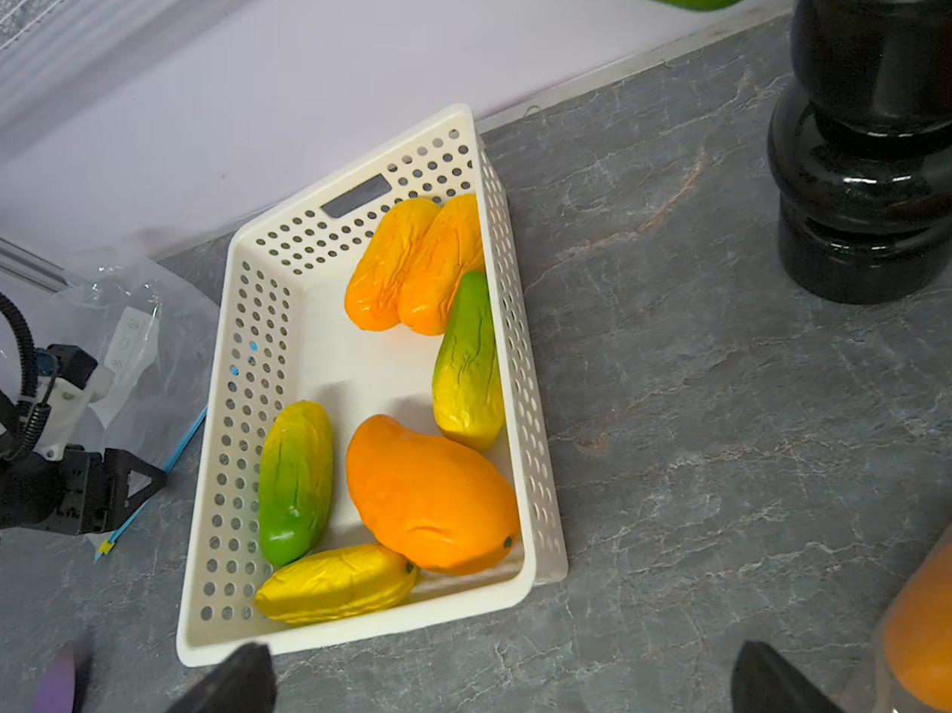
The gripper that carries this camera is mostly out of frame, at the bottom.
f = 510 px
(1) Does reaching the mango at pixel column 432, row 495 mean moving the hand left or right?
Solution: left
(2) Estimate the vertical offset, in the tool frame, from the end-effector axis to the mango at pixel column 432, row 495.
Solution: 98 mm down
